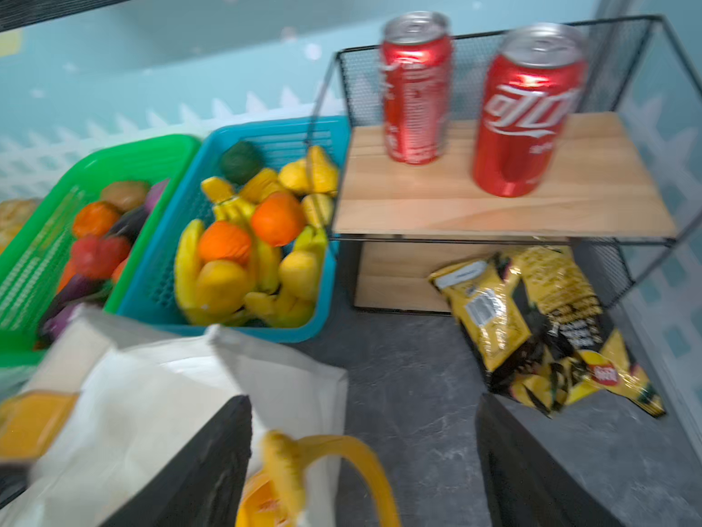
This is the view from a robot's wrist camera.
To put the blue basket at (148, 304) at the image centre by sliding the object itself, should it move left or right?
Right.
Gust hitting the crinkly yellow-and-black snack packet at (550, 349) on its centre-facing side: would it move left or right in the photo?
Right.
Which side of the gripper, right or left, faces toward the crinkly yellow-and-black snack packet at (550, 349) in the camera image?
Right.
